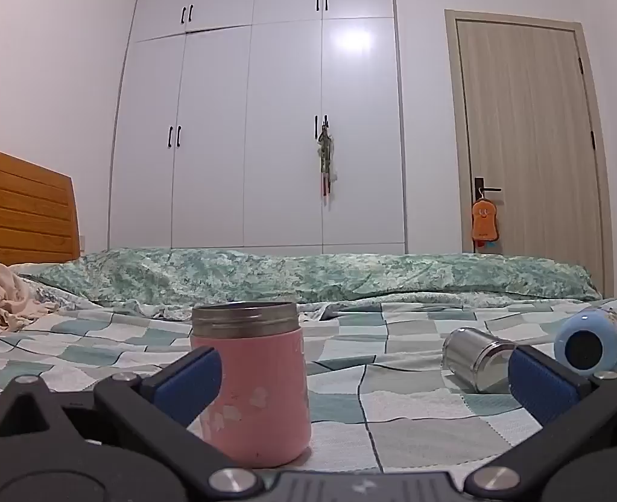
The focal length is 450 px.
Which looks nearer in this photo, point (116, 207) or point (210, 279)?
point (210, 279)

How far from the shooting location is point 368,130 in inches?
94.93

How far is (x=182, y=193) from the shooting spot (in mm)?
2519

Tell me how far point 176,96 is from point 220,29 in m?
0.50

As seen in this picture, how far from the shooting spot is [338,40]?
8.072 feet

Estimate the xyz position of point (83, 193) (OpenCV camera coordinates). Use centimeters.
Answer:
(-127.5, -30.6, 230.3)

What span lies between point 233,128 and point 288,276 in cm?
149.1

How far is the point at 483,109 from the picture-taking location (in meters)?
2.34

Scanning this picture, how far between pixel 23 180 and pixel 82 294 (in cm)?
87.5

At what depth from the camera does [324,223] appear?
2409 mm

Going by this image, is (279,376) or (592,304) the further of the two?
(592,304)

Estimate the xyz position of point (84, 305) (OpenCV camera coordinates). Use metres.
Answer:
(-0.640, 0.155, 1.166)

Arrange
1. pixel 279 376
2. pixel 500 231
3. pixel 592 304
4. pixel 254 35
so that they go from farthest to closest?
1. pixel 254 35
2. pixel 500 231
3. pixel 592 304
4. pixel 279 376

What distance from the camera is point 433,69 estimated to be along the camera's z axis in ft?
7.83

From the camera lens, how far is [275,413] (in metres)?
0.29

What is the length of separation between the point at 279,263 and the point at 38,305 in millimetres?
721

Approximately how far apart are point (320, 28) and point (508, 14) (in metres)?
1.19

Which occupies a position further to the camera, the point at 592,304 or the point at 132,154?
the point at 132,154

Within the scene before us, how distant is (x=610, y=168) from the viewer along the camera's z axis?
2220 mm

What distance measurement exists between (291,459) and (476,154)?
2345 mm

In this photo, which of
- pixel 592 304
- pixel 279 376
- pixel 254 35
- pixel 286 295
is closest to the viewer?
pixel 279 376

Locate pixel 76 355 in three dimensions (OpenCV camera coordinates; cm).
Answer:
(-37.8, 16.7, 64.5)

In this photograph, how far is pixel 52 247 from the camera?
6.140 feet
